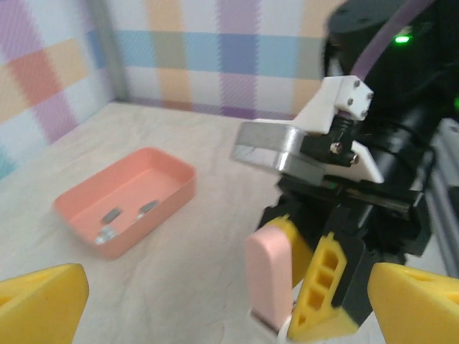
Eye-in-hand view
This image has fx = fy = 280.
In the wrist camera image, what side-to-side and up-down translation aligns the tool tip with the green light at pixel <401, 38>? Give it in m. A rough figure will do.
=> Right: 0.10 metres / up: 0.07 metres
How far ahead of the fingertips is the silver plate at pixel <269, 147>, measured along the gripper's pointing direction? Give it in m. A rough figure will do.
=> 0.07 metres
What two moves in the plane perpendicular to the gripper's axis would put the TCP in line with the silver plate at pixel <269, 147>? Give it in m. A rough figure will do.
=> Right: 0.02 metres / up: 0.02 metres
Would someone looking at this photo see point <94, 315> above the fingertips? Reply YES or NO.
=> NO
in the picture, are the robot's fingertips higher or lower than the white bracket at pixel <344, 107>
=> Lower
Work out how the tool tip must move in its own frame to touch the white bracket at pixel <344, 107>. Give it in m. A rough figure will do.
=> Right: 0.05 metres / up: 0.04 metres / forward: 0.06 metres
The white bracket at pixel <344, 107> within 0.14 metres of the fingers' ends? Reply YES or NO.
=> YES
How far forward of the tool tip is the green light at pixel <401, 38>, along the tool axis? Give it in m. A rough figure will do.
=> 0.10 metres
